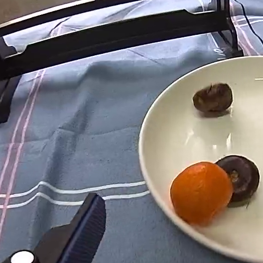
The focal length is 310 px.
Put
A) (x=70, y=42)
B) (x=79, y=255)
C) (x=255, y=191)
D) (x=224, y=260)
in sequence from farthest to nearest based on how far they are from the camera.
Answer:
1. (x=70, y=42)
2. (x=255, y=191)
3. (x=224, y=260)
4. (x=79, y=255)

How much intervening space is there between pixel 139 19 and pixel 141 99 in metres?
0.12

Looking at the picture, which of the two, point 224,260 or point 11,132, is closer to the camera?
point 224,260

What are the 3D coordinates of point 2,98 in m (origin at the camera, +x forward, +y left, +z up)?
(0.413, 0.187, 0.045)

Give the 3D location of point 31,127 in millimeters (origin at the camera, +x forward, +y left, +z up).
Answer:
(377, 129, 4)

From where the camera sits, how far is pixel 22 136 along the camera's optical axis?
1.207 ft

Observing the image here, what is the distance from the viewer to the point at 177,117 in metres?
0.31

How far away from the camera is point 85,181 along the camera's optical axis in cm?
29.8

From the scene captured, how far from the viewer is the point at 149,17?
0.41m

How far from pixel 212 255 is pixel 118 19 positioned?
459mm

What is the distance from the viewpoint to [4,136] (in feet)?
1.25

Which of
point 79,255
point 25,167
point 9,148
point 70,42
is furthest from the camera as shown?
point 70,42

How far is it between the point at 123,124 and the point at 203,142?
9.8cm

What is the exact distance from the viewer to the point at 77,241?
9.4 centimetres

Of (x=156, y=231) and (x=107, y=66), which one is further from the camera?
(x=107, y=66)

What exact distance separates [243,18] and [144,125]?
0.33 metres

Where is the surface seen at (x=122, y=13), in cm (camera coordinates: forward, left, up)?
(56.2, 2.4, 22.6)

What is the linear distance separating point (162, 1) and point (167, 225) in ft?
1.55

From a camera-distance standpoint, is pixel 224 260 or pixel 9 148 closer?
pixel 224 260

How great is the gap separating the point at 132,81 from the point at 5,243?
0.26 meters

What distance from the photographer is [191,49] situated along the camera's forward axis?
44.4 cm

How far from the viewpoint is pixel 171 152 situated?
11.16 inches

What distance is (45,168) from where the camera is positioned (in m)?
0.31
